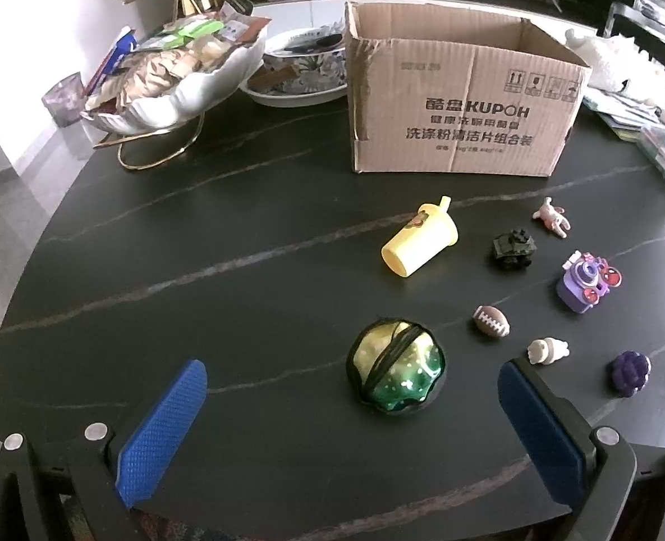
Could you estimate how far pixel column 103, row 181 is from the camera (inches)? About 16.1 inches.
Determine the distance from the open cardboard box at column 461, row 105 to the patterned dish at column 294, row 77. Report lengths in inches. About 10.3 inches.
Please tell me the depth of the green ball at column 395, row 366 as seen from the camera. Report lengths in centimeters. About 18.6 centimeters.
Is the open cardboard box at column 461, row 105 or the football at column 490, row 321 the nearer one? The football.
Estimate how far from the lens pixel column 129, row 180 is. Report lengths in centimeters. About 39.8 centimeters.
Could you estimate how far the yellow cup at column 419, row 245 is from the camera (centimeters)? About 26.4 centimeters.
